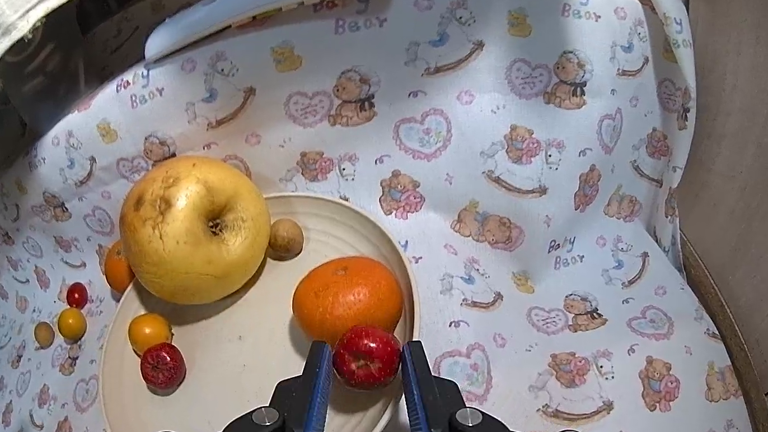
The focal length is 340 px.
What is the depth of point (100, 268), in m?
0.253
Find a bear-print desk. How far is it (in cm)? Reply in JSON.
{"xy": [534, 165], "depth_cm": 18.4}
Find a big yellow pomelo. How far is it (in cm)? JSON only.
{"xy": [196, 229], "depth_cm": 15.3}
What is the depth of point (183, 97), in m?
0.164
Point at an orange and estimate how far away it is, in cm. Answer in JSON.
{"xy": [348, 299], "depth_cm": 14.2}
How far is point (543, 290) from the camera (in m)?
0.207
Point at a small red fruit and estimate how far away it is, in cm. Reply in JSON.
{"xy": [368, 356], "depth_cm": 11.9}
